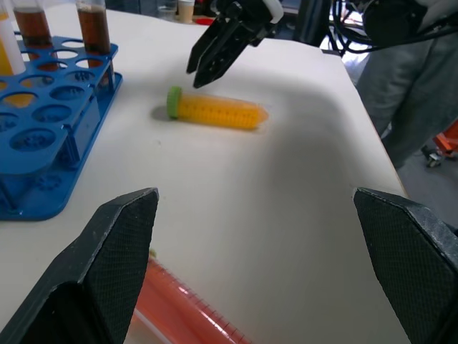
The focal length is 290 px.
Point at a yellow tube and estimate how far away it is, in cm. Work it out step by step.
Position in the image: (210, 110)
Edge pixels: (167, 101), (263, 121)
Size in pixels = √((263 - 167)² + (121 - 101)²) = 98 px
True size ≈ 11.0 cm
Distance from the camera = focal length × true size / size in pixels = 290 × 11.0 / 98 = 32.6 cm
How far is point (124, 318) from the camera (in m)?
0.071
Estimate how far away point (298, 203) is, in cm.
24.8
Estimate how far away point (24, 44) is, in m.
0.313
